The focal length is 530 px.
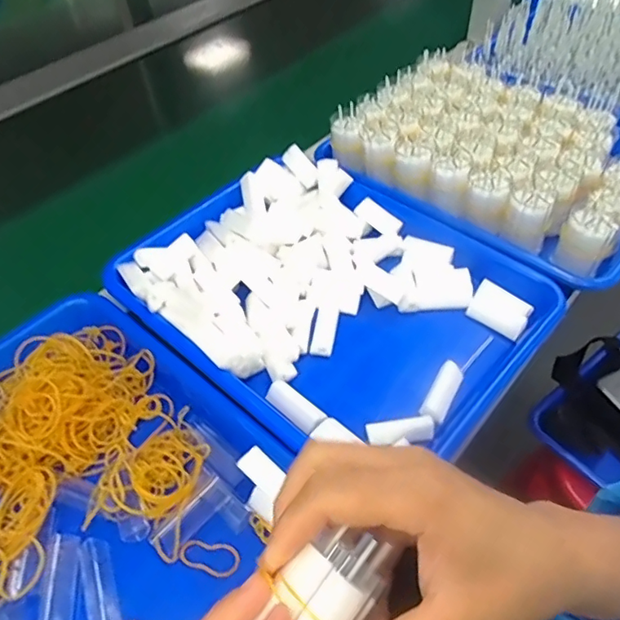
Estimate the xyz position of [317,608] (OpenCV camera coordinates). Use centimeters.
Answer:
(0.3, 11.6, 20.6)

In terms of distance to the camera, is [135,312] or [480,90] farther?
[480,90]

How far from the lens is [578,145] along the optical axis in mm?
498

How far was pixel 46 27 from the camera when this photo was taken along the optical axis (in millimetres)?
1266

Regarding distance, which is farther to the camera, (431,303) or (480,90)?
(480,90)

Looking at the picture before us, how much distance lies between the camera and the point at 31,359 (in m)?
0.416

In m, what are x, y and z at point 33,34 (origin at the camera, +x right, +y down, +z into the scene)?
(-0.659, -0.657, 1.268)

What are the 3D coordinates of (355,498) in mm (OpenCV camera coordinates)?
(18, 75, 212)

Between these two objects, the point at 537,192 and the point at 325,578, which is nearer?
the point at 325,578

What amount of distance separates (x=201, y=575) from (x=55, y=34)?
137.4cm

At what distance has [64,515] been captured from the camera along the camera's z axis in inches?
13.79

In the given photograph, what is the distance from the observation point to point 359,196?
1.724ft

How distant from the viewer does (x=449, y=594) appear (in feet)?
0.673

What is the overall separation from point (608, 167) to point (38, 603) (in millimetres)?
560

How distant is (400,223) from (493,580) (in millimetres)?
351

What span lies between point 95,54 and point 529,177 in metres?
1.216

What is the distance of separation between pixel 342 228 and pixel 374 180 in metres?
0.080

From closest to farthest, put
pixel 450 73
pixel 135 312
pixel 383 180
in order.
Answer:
pixel 135 312 → pixel 383 180 → pixel 450 73

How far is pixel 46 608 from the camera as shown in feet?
1.055

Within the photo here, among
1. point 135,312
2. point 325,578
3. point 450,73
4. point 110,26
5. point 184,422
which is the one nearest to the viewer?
point 325,578

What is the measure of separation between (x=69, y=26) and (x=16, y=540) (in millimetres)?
1317

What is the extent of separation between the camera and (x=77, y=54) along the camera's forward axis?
1300mm

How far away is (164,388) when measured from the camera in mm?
414
